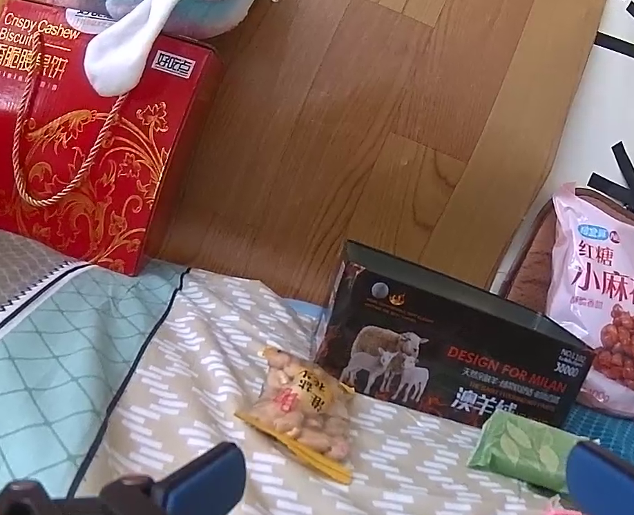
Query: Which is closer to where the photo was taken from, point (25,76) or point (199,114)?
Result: point (25,76)
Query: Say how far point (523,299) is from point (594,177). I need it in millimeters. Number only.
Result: 176
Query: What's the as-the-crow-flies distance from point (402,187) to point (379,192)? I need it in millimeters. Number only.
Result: 24
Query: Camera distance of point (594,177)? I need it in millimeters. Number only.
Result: 548
